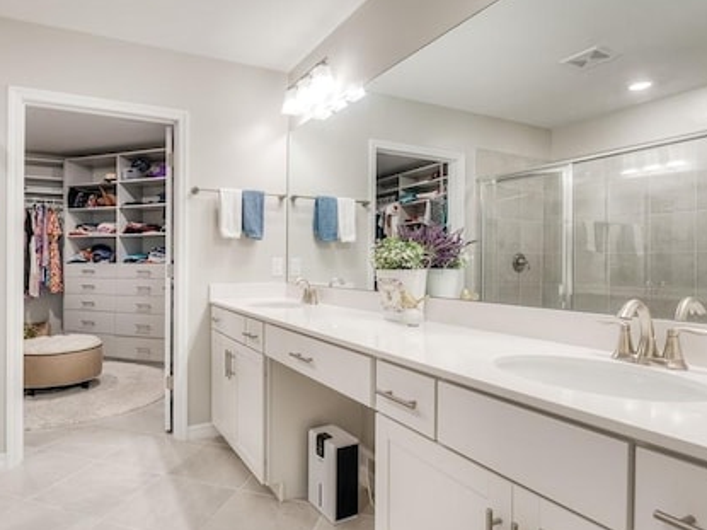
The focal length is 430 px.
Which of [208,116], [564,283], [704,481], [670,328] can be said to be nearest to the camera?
[704,481]

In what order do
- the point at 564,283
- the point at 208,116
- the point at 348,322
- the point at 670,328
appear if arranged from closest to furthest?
the point at 670,328
the point at 564,283
the point at 348,322
the point at 208,116

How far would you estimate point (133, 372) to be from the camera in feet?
12.7

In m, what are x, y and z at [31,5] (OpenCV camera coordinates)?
(-1.65, -1.33, 1.96)

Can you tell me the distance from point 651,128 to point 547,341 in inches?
25.0

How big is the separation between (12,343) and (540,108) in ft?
8.62

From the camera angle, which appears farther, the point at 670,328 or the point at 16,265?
the point at 16,265

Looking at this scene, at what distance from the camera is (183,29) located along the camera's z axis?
2.29 m

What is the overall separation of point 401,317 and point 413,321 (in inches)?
2.5

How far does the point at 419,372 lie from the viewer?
42.8 inches

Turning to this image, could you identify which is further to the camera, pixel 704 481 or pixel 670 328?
pixel 670 328

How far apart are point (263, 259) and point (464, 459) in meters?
2.03

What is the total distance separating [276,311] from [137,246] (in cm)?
331

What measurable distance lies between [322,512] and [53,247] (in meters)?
4.17

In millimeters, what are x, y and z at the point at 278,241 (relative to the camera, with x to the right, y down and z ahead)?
(-522, -160, 2838)

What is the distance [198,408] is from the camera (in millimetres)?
2573

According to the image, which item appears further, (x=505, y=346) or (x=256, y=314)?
(x=256, y=314)

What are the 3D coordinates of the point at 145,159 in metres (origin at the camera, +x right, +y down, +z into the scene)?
(-2.35, -1.19, 4.52)

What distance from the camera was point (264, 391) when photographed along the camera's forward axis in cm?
190

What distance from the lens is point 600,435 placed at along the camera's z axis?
765mm

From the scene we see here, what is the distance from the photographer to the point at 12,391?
2.04m

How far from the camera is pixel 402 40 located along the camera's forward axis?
202cm

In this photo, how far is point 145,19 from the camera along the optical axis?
2.17 meters
